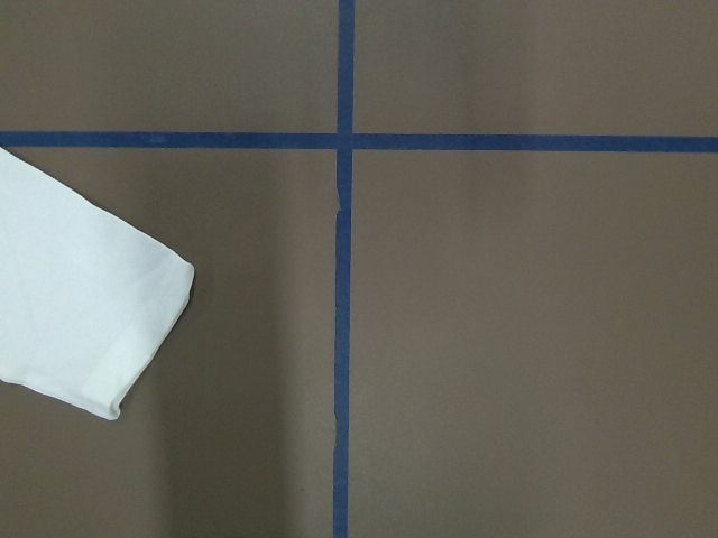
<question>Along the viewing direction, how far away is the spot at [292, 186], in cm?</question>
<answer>It's 33.6 cm away.</answer>
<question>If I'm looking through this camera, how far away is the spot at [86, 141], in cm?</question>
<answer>Somewhere near 33.4 cm.</answer>
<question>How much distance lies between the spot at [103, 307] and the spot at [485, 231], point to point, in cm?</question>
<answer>Best guess: 25.6 cm.</answer>
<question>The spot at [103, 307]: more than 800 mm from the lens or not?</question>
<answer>no</answer>
